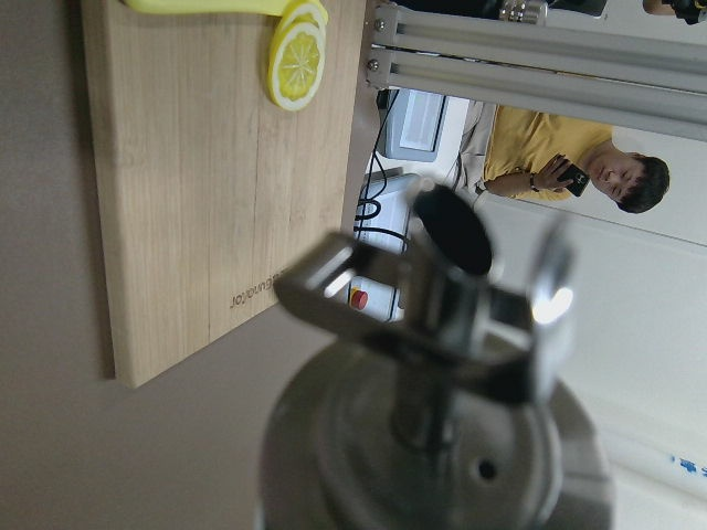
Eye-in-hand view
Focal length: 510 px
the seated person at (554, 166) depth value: 184.7 cm
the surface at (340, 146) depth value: 43.7 cm
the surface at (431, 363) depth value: 14.7 cm
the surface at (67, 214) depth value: 25.3 cm
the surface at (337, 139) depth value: 43.0 cm
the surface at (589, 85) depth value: 38.6 cm
